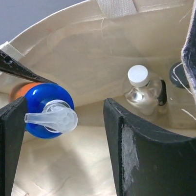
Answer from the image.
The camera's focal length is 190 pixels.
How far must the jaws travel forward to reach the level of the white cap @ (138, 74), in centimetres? 10.8 cm
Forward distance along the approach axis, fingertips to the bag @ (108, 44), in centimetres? 14.2 cm
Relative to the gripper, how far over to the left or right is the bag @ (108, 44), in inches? right 2.2 in
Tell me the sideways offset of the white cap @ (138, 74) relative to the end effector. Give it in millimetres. right 103 mm
